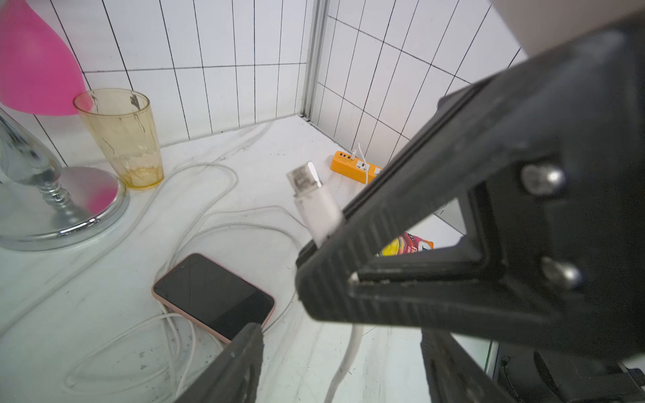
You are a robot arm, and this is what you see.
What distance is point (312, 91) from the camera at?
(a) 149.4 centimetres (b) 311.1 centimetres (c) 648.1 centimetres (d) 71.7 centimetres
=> d
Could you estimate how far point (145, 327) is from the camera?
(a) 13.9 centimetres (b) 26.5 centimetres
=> b
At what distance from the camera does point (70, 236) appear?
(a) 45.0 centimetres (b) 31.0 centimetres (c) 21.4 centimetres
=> b
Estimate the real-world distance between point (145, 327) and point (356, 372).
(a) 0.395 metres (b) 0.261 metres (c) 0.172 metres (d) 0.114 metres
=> b
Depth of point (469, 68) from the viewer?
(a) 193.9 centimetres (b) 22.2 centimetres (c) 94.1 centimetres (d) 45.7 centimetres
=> d
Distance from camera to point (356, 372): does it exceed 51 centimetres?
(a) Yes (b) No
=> b
